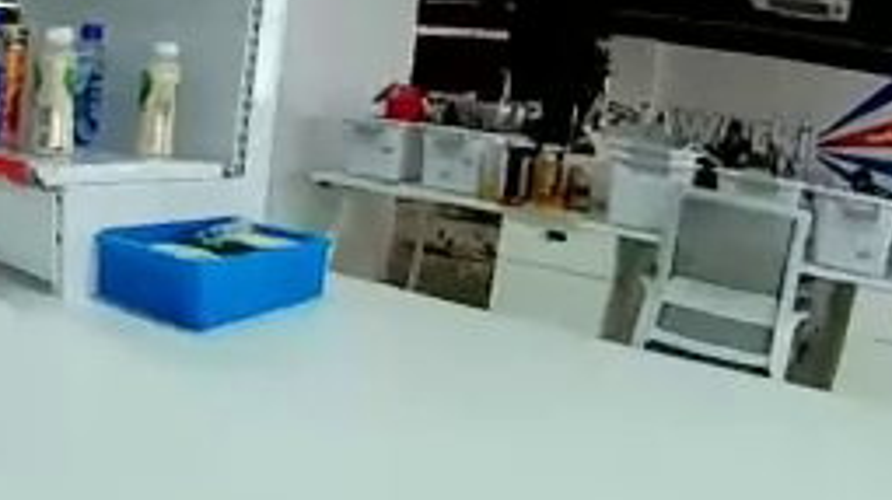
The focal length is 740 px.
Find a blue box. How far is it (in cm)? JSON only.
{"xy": [176, 291], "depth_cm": 84.0}
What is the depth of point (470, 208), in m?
2.534
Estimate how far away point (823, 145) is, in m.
5.848
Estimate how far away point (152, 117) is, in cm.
108.2
